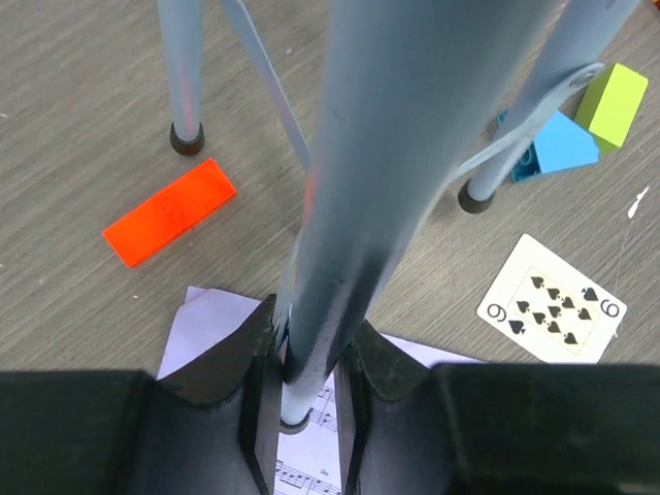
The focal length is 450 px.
- the spot at [12, 69] range from camera (metres): 0.257
- the spot at [92, 80] → the spot at [112, 94] length (metres): 0.015
- the spot at [551, 151] observed depth (metres): 0.269
- distant one of the spot at [639, 65], the spot at [205, 60]: spot at [639, 65]
- camera range to the spot at [112, 94] (metres): 0.265
